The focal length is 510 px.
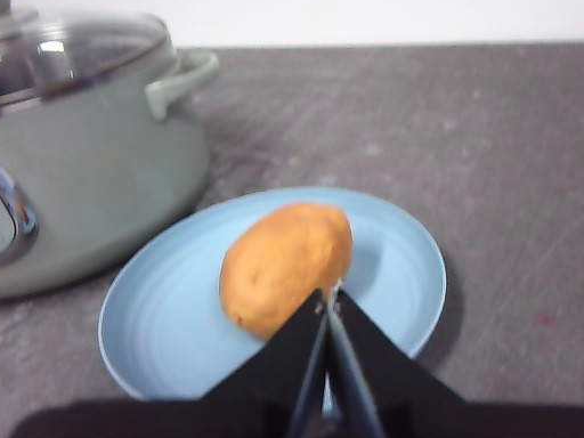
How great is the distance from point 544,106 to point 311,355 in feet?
1.613

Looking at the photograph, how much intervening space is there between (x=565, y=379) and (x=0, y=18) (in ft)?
1.337

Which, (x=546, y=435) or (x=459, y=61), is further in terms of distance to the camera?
(x=459, y=61)

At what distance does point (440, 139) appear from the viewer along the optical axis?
476mm

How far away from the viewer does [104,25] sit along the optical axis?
44.1cm

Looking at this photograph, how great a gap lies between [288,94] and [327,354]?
1.815 feet

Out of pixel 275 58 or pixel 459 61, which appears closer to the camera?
pixel 459 61

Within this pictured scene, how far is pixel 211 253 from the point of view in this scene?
14.50 inches

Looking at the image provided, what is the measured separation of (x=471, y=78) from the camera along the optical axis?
59.1cm

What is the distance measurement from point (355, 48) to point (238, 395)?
29.14 inches

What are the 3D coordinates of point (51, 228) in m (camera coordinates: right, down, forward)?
(-0.145, 0.006, 0.324)

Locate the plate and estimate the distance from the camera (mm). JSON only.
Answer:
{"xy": [171, 324], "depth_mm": 319}

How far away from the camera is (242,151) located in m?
0.519

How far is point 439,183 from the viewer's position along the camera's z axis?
1.353 ft

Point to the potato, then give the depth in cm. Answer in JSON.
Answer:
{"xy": [285, 265], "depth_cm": 27.4}

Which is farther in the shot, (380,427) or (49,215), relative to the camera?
(49,215)

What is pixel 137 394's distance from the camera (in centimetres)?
25.7

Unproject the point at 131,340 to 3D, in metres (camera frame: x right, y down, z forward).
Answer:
(-0.091, 0.069, 0.304)

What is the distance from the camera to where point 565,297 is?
0.290 metres
